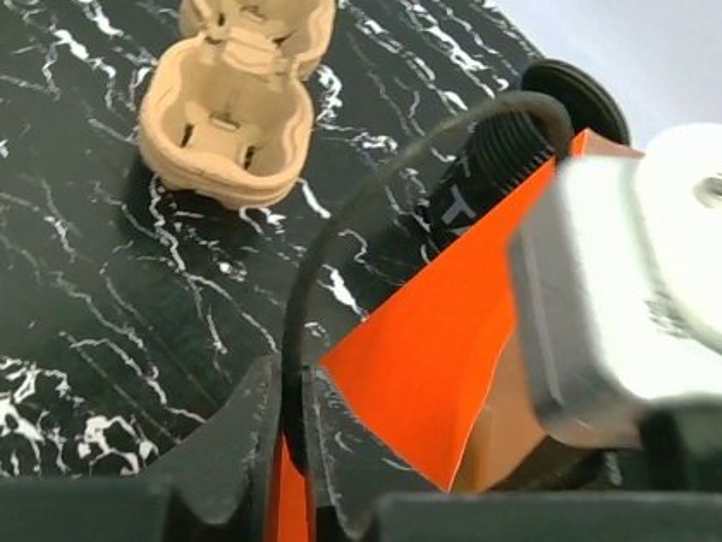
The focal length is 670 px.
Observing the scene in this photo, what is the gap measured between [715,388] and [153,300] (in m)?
0.369

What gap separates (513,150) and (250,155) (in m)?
0.175

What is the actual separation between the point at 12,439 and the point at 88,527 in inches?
14.27

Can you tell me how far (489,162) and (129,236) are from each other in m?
0.241

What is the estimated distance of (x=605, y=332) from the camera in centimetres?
9.5

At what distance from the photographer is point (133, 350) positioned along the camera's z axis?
1.296 feet

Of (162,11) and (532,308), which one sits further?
(162,11)

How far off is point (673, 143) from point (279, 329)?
356 millimetres

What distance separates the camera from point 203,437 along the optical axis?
0.095 metres

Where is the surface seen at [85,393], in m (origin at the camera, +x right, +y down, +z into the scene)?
(-0.159, 0.070, 0.372)

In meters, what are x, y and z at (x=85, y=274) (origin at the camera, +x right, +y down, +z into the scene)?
(-0.171, 0.002, 0.403)

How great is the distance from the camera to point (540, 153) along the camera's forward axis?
424 millimetres

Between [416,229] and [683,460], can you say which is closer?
[683,460]

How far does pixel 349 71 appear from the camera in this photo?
58.2 centimetres

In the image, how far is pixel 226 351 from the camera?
1.380 ft

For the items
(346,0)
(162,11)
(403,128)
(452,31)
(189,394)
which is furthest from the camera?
(452,31)

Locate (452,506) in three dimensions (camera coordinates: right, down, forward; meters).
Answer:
(0.005, 0.014, 0.040)

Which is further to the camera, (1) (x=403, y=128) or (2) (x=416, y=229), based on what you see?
(1) (x=403, y=128)

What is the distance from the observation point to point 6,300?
37.5cm

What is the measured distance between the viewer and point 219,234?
457 mm

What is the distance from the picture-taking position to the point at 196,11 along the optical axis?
444 millimetres

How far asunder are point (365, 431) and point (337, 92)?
0.494m

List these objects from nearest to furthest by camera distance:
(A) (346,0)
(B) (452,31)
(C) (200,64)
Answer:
(C) (200,64) → (A) (346,0) → (B) (452,31)
